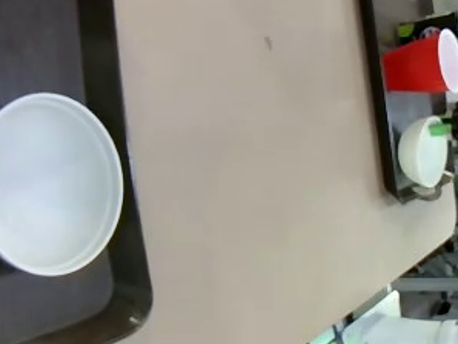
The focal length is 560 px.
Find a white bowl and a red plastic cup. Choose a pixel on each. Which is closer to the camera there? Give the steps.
White bowl: at (43, 186), depth ~ 36.1 cm
Red plastic cup: at (426, 66), depth ~ 80.2 cm
Comparison: 36.1 < 80.2
Closer to the camera: white bowl
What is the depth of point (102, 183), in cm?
38.4
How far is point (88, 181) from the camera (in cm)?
38.1
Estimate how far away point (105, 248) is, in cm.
41.6
